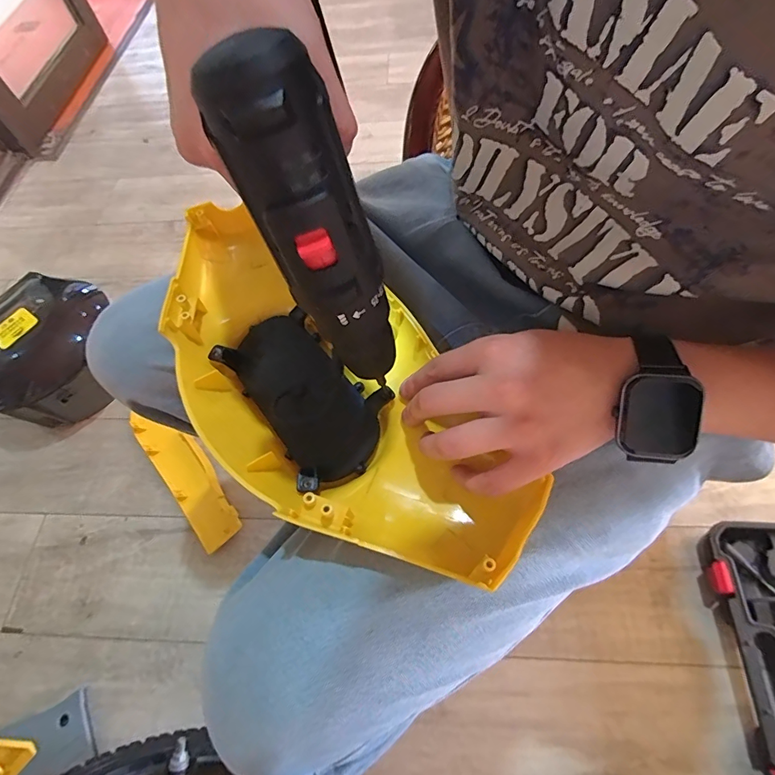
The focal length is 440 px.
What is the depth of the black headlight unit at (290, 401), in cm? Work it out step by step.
Endpoints: (261, 321), (364, 471)
True size ≈ 14.4 cm
Apparent size = sqrt((364 - 261)^2 + (471 - 321)^2) = 182 px
Depth = focal length * true size / apparent size = 440 * 14.4 / 182 = 34.8 cm
